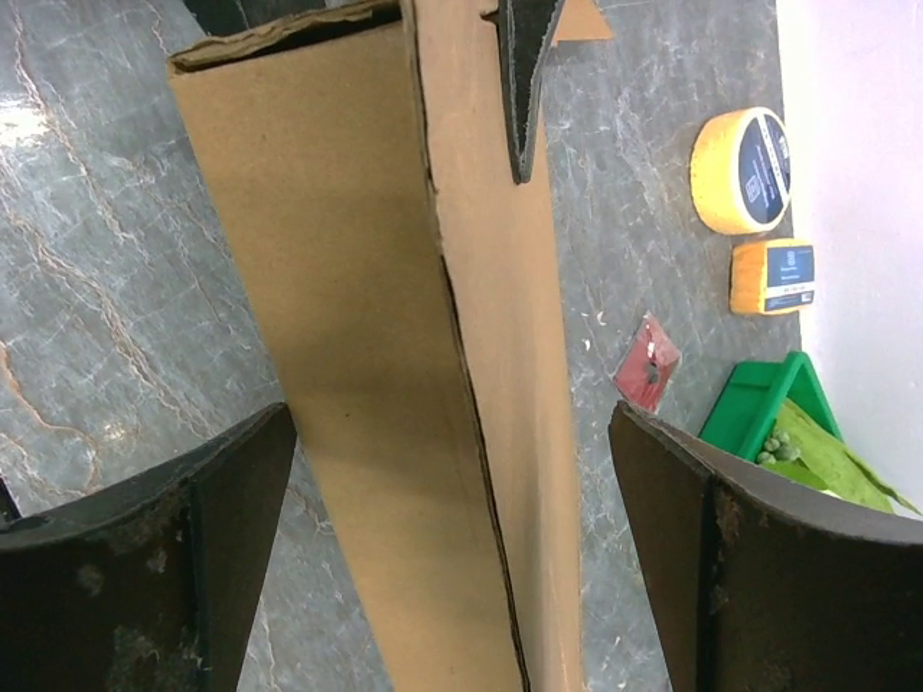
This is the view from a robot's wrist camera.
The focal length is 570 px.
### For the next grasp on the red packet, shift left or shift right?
Right.

